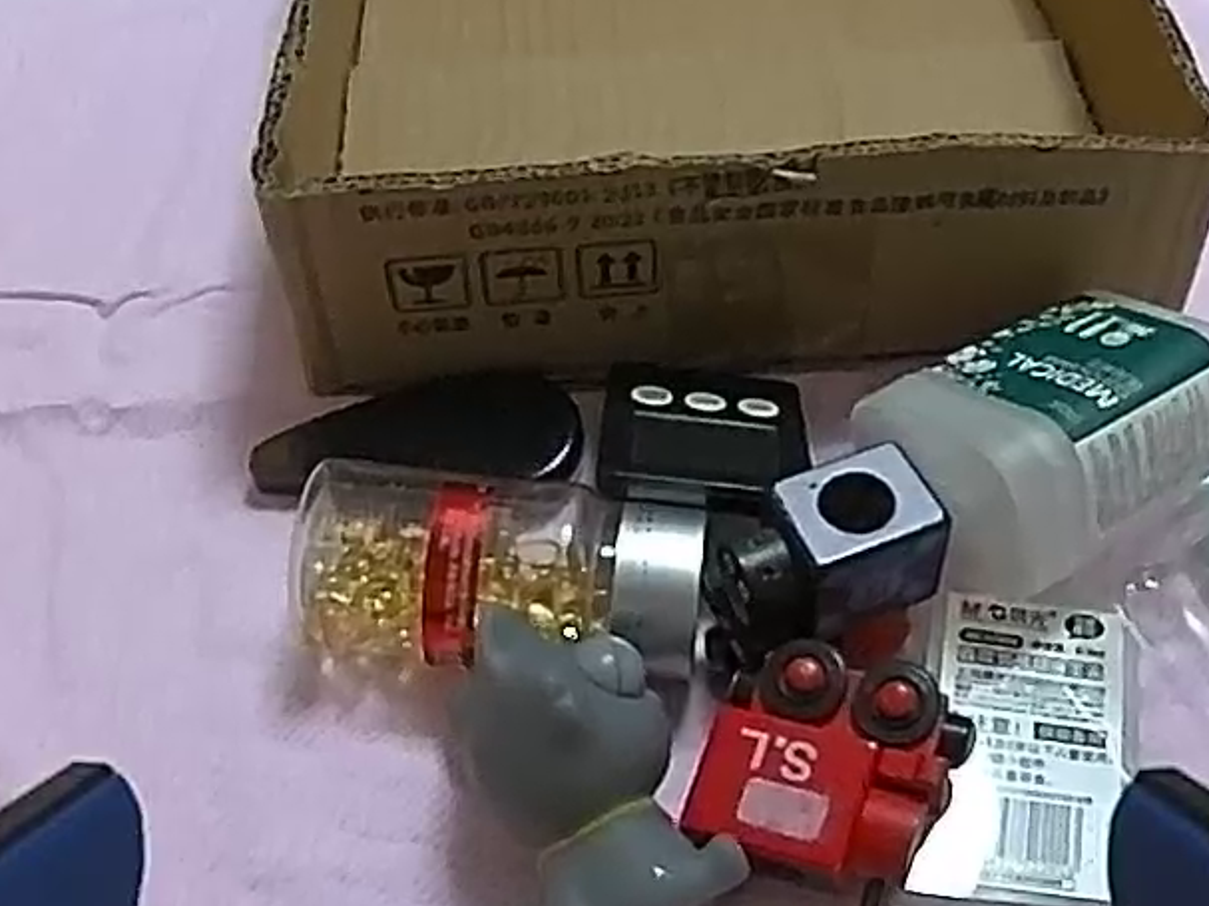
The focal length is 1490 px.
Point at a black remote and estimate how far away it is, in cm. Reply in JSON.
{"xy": [429, 435], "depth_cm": 38.4}
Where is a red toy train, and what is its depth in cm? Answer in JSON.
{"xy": [817, 785], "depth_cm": 29.8}
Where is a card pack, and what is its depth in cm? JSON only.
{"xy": [1032, 753], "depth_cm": 32.4}
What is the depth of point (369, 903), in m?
0.31
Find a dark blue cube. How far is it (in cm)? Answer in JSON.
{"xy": [855, 526], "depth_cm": 33.4}
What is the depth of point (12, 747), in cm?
33.3
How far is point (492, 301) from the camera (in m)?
0.38
